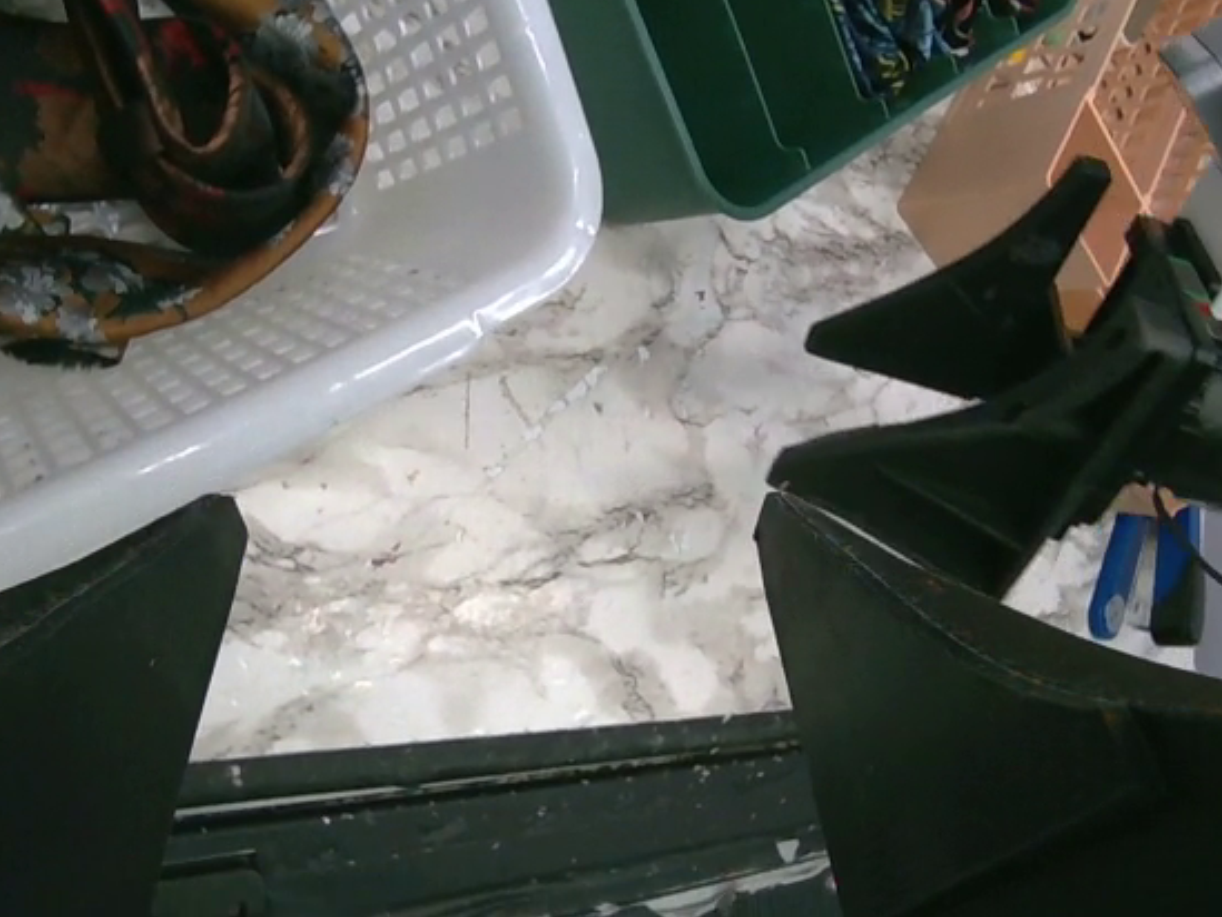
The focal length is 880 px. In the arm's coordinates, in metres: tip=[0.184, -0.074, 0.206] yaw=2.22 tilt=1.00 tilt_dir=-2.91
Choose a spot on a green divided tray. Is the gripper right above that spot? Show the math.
Green divided tray: at (722, 101)
Going straight down, the gripper lands at: (229, 453)
Offset right in the image ≈ 0.190 m
Offset up in the image ≈ 0.147 m
Image right, in the arm's axes = (cos(yaw), sin(yaw)) = (cos(2.22), sin(2.22)) = (-0.605, 0.797)
Image up, in the arm's axes = (-sin(yaw), cos(yaw)) = (-0.797, -0.605)
Move = offset right * image right + offset up * image up = 0.190 * (-0.605, 0.797) + 0.147 * (-0.797, -0.605) = (-0.232, 0.062) m
New position = tip + move = (0.184, -0.074) + (-0.232, 0.062) = (-0.048, -0.012) m
Length of the move = sqrt((-0.232)^2 + 0.062^2) = 0.240 m
Lined up (within 0.02 m)? 0.240 >= 0.02, so no
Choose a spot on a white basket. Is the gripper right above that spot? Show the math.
White basket: at (14, 468)
Going straight down, the gripper lands at: (229, 453)
Offset right in the image ≈ -0.069 m
Offset up in the image ≈ 0.001 m
Image right, in the arm's axes = (cos(yaw), sin(yaw)) = (cos(2.22), sin(2.22)) = (-0.605, 0.797)
Image up, in the arm's axes = (-sin(yaw), cos(yaw)) = (-0.797, -0.605)
Move = offset right * image right + offset up * image up = -0.069 * (-0.605, 0.797) + 0.001 * (-0.797, -0.605) = (0.041, -0.056) m
New position = tip + move = (0.184, -0.074) + (0.041, -0.056) = (0.225, -0.130) m
Length of the move = sqrt(0.041^2 + (-0.056)^2) = 0.069 m
Lined up (within 0.02 m)? 0.069 >= 0.02, so no
